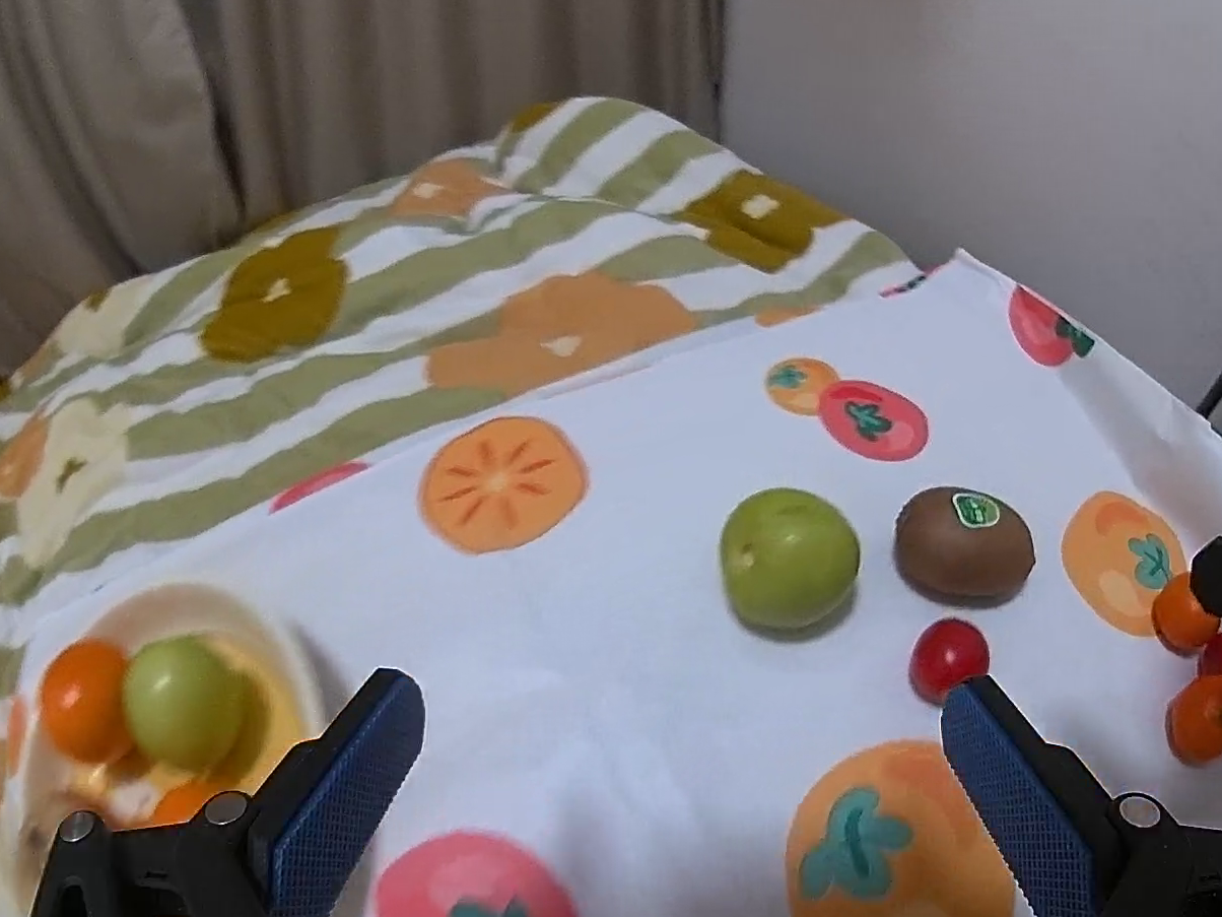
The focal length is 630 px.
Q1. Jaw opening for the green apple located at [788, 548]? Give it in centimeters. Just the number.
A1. 5.1

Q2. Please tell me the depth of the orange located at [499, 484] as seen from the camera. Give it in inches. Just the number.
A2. 11.5

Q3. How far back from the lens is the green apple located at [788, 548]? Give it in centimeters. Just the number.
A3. 21.9

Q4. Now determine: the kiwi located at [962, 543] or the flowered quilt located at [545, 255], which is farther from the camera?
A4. flowered quilt

